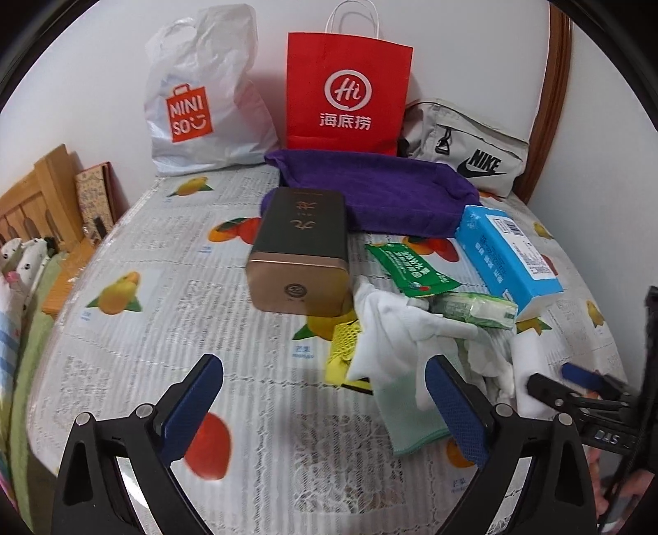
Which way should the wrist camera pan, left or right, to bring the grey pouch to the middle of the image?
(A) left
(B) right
B
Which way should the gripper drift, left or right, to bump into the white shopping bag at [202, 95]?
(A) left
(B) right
A
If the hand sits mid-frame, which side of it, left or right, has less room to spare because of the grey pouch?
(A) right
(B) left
A
